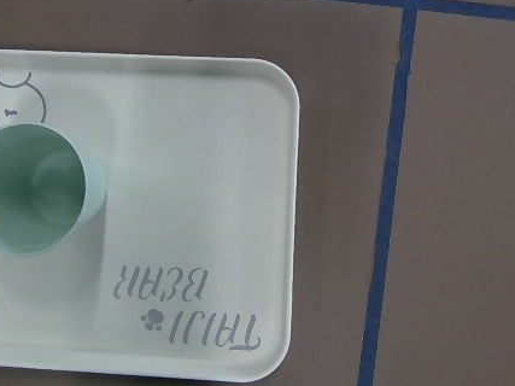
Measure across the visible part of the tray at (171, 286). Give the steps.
Actual size ≈ 22.4 cm
Edge pixels: (68, 369), (86, 54)
Size in the image = sqrt((86 - 68)^2 + (369 - 54)^2) = 316 px
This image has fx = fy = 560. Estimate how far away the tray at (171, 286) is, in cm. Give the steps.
Depth = focal length * actual size / size in the image = 560 * 22.4 / 316 = 39.7 cm
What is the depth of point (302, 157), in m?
0.399
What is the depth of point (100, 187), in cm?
39.5
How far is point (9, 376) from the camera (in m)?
0.397
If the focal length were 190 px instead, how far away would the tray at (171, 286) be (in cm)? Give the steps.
Depth = focal length * actual size / size in the image = 190 * 22.4 / 316 = 13.5 cm
